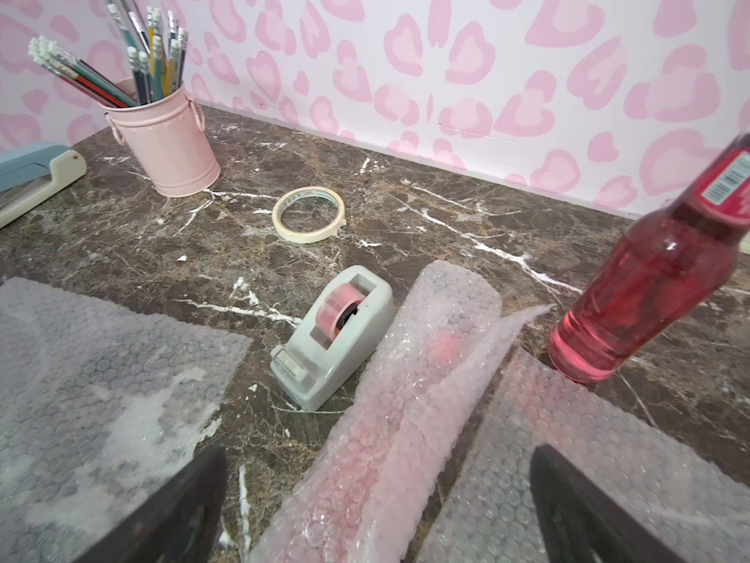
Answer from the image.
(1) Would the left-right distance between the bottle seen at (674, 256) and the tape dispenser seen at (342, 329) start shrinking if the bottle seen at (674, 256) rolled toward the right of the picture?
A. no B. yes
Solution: A.
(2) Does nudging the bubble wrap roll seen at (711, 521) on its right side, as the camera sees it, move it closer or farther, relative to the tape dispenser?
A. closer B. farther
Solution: A.
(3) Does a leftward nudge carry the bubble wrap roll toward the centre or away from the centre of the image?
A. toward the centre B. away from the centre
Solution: A.
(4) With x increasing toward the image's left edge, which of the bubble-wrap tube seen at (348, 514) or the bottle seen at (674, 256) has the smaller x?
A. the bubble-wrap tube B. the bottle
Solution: B.
